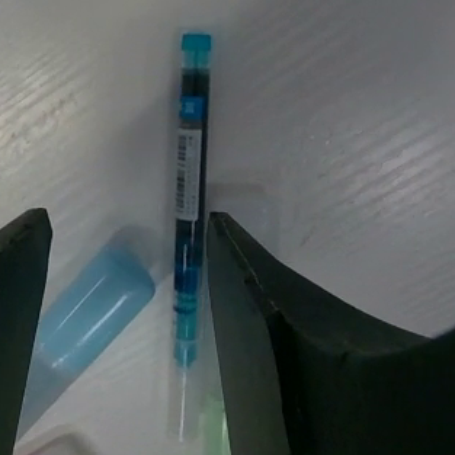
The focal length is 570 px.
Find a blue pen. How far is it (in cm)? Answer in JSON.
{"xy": [195, 44], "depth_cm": 18.0}
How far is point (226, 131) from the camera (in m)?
0.189
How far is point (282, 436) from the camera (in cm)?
6.3
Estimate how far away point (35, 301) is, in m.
0.134
